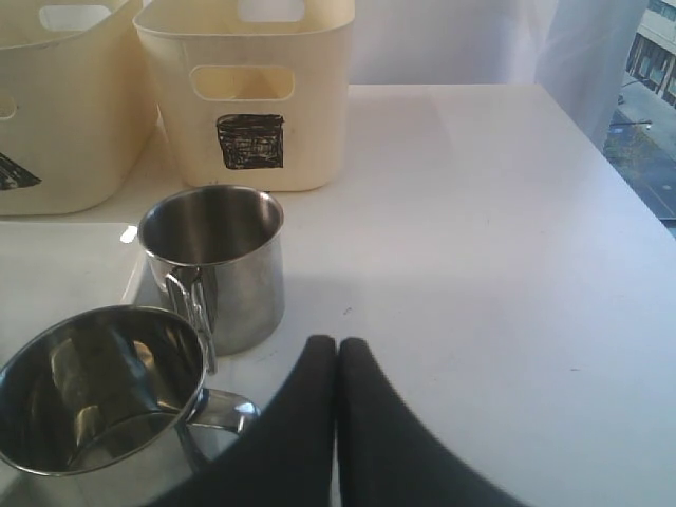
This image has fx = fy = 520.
The distance from the camera to the point at (173, 256) is 366 mm.
In this image, the depth of the point at (191, 407) is roughly 229 mm.
The Euclidean distance from the point at (333, 308) to the point at (173, 256) measures 121 mm.
The point at (293, 338) lies at roughly 363 mm from the camera.
